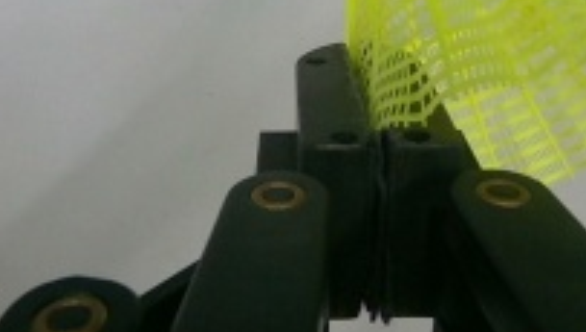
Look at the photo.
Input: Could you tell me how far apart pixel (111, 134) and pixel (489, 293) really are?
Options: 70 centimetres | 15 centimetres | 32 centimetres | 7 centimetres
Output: 15 centimetres
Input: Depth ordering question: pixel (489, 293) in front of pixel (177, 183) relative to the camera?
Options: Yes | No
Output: Yes
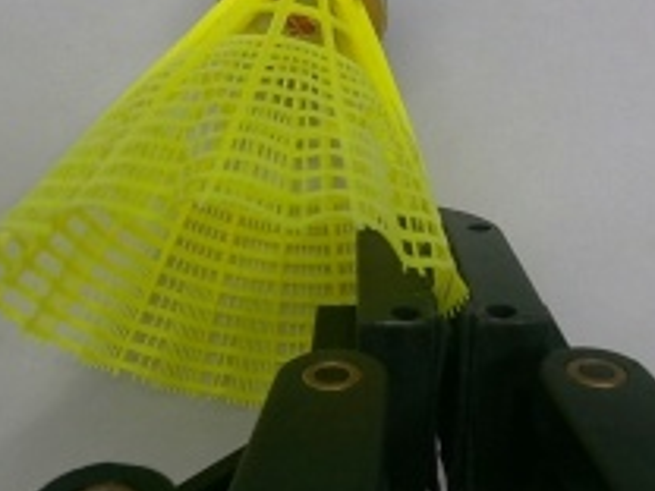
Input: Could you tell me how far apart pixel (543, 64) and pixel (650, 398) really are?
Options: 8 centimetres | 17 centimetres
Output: 8 centimetres
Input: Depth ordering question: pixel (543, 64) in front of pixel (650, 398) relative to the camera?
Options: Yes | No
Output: No
